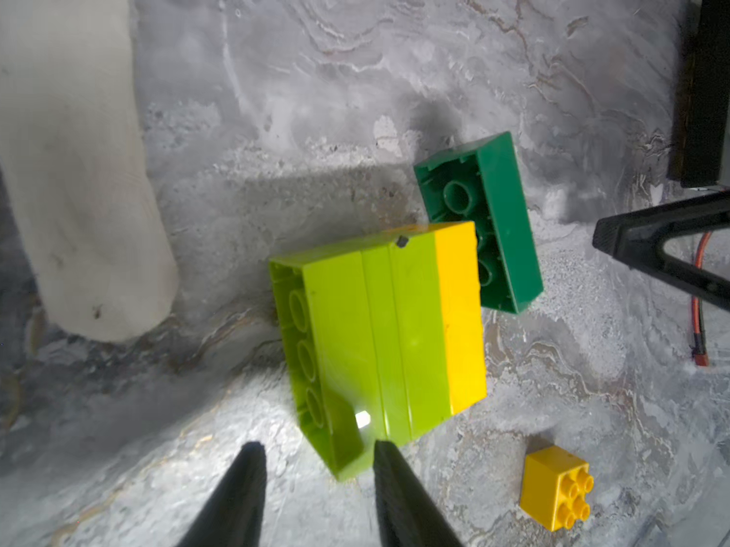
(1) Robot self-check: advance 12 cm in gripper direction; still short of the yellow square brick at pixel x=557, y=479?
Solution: no
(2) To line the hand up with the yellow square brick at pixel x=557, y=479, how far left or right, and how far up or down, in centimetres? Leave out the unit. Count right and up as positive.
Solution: +13.0, -8.6
